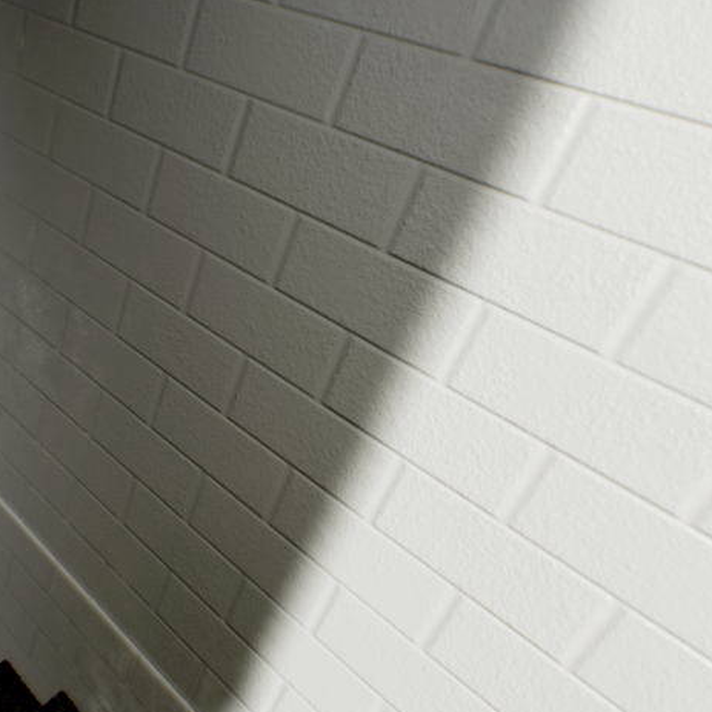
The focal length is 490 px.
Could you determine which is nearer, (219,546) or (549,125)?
(549,125)

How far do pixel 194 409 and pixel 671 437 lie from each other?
0.94m

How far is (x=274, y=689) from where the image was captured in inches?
47.9

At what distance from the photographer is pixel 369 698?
110cm

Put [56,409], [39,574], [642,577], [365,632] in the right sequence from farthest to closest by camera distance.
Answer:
[39,574]
[56,409]
[365,632]
[642,577]

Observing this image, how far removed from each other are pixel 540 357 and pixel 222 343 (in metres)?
0.66

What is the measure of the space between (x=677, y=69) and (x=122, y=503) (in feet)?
4.94

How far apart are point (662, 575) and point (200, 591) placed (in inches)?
39.9

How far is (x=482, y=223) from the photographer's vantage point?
826 millimetres

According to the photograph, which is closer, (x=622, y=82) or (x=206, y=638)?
(x=622, y=82)

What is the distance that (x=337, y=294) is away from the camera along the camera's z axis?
3.14 feet

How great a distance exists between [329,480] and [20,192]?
120cm

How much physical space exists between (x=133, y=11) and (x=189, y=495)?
1.16m

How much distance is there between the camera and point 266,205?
99 cm

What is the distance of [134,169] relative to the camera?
1118mm

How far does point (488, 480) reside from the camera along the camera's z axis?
2.96ft

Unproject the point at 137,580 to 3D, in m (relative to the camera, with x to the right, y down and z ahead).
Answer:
(-0.62, 0.63, 1.37)

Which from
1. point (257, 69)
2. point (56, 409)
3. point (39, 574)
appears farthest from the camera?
point (39, 574)

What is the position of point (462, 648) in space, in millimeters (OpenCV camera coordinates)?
(192, 547, 985)

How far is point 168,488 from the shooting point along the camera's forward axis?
1256 millimetres

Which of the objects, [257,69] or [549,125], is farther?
[257,69]

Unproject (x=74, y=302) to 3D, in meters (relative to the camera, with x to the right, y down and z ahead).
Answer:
(-0.79, -0.15, 1.29)

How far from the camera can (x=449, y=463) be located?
0.93 m
